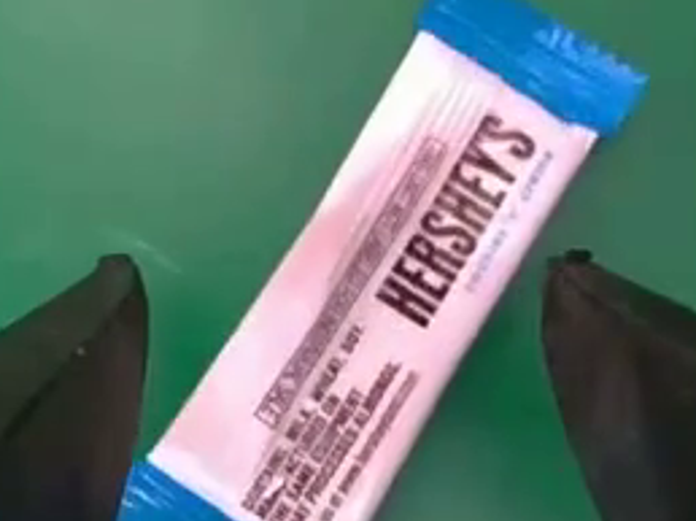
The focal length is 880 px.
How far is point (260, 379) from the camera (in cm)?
11.7
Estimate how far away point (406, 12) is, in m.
0.137
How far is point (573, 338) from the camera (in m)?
0.096
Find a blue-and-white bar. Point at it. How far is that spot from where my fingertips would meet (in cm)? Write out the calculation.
Where the fingertips would meet: pixel (350, 293), depth ≈ 11.0 cm
Blue-and-white bar: pixel (384, 295), depth ≈ 11.8 cm
Ahead = object depth − fingertip depth = 11.8 − 11.0 = 0.8 cm
Right of the fingertips ≈ 0.5 cm
Down from the fingertips ≈ 0.2 cm
Total distance = √(ahead² + right² + down²) = √(0.8² + 0.5² + 0.2²) = 1.0 cm
